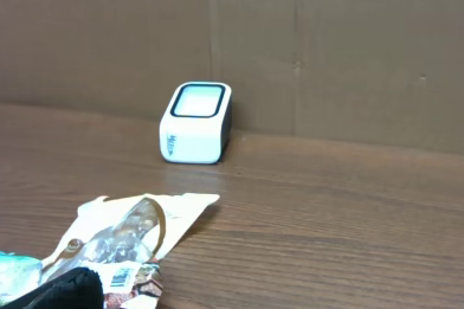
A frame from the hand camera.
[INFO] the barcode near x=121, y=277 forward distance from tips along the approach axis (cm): 16.0
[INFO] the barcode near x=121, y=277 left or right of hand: left
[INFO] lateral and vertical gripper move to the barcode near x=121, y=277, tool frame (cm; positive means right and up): [-13.3, -14.9]
